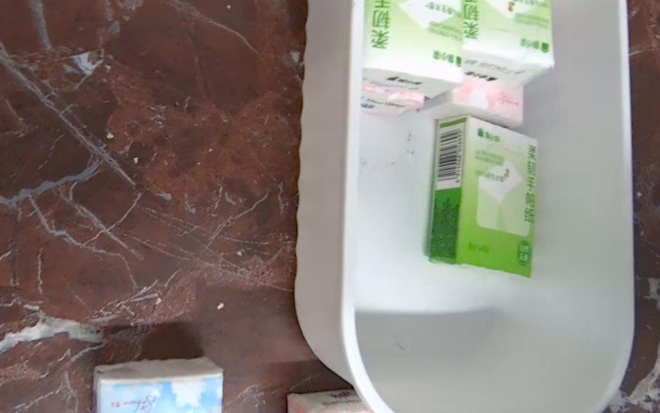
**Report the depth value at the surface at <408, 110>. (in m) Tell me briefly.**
From the viewpoint of this photo, the surface at <408, 110> is 0.267 metres away.

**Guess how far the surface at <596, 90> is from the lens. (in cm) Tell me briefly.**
The camera sees the surface at <596, 90> at a depth of 29.3 centimetres.

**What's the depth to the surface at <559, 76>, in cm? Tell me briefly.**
The surface at <559, 76> lies at roughly 30.8 centimetres from the camera.

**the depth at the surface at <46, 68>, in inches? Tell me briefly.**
The estimated depth of the surface at <46, 68> from the camera is 7.5 inches.

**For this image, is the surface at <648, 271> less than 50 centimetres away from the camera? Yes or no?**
yes

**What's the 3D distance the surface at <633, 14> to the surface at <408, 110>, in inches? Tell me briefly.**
The straight-line distance between the surface at <633, 14> and the surface at <408, 110> is 9.6 inches.

